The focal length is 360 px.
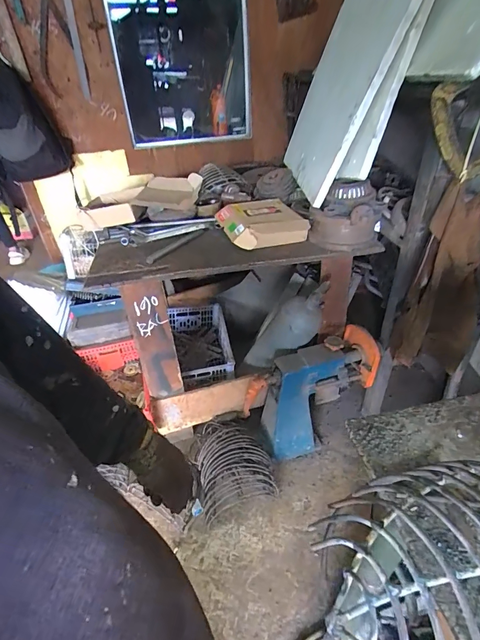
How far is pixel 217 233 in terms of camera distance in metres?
1.30

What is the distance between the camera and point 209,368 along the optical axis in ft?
4.71

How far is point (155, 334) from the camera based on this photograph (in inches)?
46.98

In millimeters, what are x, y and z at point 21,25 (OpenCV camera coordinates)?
(-835, -1125, 1390)

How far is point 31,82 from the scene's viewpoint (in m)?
1.52

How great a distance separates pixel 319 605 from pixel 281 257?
3.321 feet

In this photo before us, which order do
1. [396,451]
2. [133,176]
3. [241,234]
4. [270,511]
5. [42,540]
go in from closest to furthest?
[42,540] < [396,451] < [241,234] < [270,511] < [133,176]

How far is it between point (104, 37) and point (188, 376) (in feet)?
4.53

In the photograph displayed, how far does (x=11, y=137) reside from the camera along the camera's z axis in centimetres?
146.4

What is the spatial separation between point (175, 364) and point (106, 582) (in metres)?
1.05

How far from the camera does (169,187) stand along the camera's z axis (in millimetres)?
1493

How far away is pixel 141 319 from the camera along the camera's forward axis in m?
1.13

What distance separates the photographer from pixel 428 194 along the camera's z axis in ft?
3.17

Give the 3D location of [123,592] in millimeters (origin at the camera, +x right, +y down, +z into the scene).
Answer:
(-70, 162, 217)

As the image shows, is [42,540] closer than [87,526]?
Yes

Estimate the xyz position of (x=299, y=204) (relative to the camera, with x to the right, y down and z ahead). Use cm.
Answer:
(21.8, -42.5, 133.4)

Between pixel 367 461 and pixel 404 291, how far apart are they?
853 mm

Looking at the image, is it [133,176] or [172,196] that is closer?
[172,196]

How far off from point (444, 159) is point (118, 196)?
1.20 meters

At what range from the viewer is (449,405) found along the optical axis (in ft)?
1.57

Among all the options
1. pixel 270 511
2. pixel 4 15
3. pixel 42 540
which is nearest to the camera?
pixel 42 540

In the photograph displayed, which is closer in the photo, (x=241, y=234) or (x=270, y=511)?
(x=241, y=234)

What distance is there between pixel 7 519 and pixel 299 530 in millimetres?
1217
